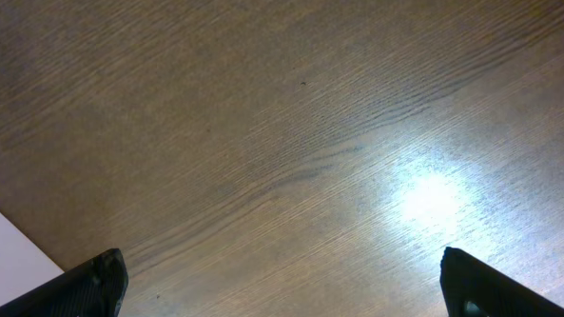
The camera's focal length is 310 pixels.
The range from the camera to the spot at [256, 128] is 29 centimetres.
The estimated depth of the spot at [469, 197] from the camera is 33 centimetres.
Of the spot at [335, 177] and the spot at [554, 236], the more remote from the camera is the spot at [554, 236].
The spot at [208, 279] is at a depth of 33 centimetres.
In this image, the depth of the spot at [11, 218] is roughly 29 centimetres.
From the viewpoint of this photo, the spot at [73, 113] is 27 centimetres away.
